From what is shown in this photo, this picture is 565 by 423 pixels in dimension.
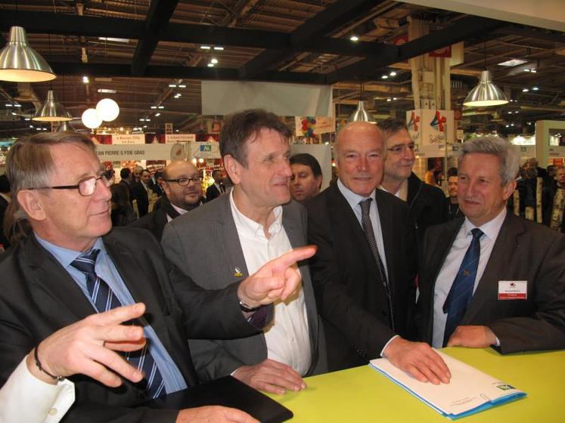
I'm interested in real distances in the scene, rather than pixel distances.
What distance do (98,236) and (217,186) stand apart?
29.3ft

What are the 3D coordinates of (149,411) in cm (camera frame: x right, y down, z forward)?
(-37, 56, 119)

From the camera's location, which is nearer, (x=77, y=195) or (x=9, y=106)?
(x=77, y=195)

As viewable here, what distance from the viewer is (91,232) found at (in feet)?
5.23

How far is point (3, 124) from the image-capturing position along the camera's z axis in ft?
72.8

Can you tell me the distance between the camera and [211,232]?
79.4 inches

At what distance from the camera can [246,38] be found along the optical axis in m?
4.89

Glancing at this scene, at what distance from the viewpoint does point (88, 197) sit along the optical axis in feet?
5.29

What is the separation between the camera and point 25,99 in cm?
1490

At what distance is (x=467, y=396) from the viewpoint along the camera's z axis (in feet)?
4.06

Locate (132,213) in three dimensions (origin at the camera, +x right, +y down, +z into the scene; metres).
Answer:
(-2.25, 0.03, 6.45)

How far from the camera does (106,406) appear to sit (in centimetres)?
125

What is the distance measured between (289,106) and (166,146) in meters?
3.16

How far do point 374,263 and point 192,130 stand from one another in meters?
29.2

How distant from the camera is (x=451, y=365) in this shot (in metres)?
1.46

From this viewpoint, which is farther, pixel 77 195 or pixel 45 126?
pixel 45 126

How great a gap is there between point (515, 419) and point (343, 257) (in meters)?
1.17

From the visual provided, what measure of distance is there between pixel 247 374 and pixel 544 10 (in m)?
5.57

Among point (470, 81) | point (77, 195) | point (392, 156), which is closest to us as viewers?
point (77, 195)

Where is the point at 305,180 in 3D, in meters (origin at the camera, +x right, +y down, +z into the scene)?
(0.24, -0.33, 4.59)

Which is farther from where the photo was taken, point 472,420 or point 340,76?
point 340,76

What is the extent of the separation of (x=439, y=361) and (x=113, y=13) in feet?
26.1

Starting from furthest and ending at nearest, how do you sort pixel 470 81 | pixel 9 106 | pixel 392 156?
pixel 9 106
pixel 470 81
pixel 392 156
